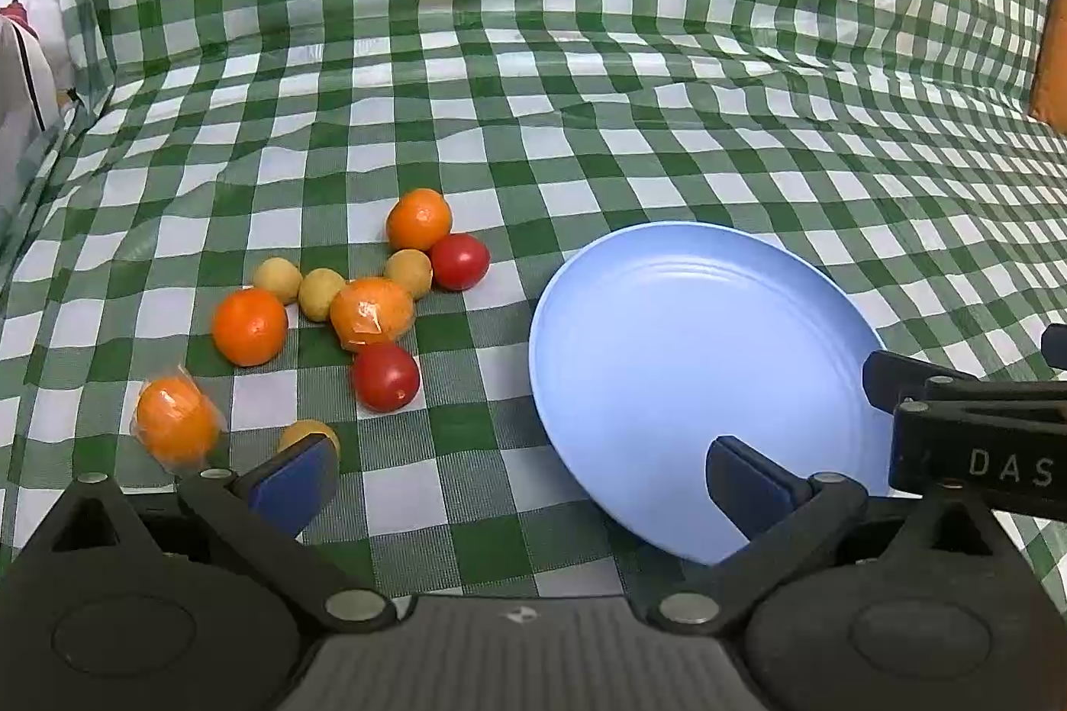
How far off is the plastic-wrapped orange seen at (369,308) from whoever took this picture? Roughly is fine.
260 mm.
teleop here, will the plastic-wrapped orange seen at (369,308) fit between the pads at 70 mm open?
Yes.
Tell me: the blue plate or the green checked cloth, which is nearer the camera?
The blue plate.
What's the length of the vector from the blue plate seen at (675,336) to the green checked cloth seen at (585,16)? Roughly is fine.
385 mm.
